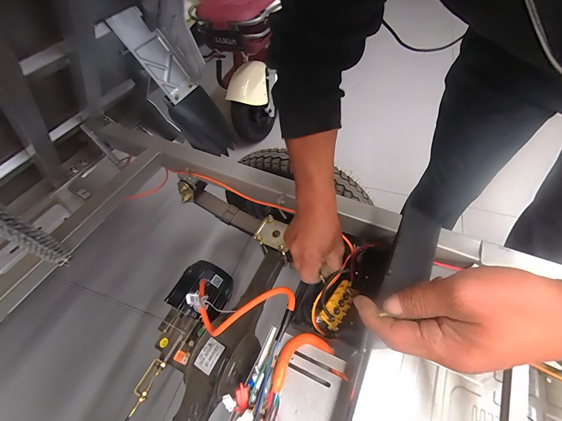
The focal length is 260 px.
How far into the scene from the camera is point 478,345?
0.177m

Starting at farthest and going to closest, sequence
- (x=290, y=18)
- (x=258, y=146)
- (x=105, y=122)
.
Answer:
(x=258, y=146) > (x=105, y=122) > (x=290, y=18)

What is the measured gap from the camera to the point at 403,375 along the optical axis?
0.585 m

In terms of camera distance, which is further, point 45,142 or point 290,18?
point 45,142

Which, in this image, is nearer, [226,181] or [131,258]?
[226,181]

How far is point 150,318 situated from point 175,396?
0.279 meters

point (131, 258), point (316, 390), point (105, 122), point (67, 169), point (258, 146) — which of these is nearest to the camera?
point (316, 390)

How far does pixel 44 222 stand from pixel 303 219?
86.9cm

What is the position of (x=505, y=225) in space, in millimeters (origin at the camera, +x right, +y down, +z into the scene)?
(1089, 74, 1282)

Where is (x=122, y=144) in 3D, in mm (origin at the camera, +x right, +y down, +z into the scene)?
(-451, -187, 752)

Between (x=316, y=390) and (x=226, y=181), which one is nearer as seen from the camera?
(x=316, y=390)

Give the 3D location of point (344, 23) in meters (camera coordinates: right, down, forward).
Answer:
(0.077, -0.226, 0.319)

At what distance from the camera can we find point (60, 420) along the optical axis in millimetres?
835

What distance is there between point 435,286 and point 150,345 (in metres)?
1.026

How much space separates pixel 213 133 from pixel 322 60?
50.2cm

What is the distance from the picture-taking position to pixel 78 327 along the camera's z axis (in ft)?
3.673

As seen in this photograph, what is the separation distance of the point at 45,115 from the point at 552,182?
124.1cm

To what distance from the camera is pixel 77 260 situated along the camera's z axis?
3.464 ft

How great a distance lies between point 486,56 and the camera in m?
0.462

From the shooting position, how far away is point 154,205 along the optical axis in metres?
1.255

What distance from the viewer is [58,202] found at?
0.836 m

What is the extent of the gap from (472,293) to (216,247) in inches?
39.33

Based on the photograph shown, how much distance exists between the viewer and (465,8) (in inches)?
10.35
